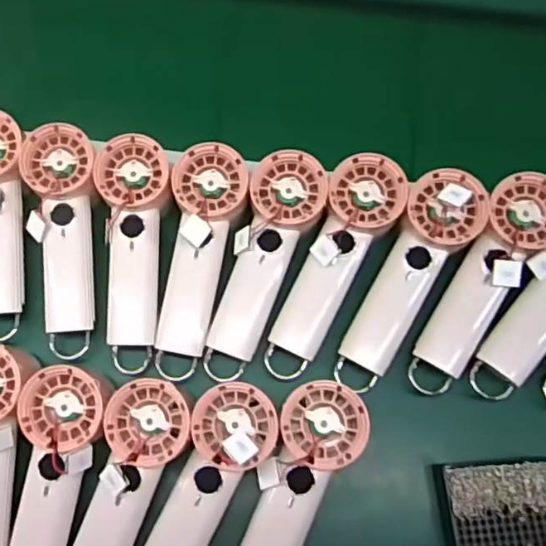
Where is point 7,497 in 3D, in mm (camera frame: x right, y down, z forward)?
(-201, 170, 431)

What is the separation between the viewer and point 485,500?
463mm

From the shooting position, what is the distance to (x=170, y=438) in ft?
1.41

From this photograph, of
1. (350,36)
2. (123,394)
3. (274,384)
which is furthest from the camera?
(350,36)

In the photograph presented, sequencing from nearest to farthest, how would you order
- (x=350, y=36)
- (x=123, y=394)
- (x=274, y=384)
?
(x=123, y=394) < (x=274, y=384) < (x=350, y=36)

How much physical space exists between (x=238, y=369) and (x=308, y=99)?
0.39m

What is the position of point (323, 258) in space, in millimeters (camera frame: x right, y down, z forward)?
(40, -12, 496)

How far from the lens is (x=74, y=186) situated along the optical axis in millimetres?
497

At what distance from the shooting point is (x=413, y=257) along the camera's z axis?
0.50 metres

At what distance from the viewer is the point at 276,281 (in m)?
0.50

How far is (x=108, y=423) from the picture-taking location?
1.409 feet

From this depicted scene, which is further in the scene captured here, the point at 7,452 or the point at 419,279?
the point at 419,279

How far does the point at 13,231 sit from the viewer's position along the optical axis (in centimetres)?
50.5

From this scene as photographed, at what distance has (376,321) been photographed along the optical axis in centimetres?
50.0

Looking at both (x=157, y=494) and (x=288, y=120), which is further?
(x=288, y=120)

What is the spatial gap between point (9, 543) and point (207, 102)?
1.794ft

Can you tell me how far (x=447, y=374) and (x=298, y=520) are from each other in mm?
166

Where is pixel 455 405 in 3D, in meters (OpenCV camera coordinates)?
(0.150, 0.111, 0.510)

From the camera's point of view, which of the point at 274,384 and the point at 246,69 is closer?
the point at 274,384

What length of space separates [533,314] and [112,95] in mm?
544

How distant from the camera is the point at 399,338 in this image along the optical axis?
1.627 feet

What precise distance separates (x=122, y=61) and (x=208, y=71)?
0.11m

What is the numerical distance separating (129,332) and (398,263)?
0.23 meters
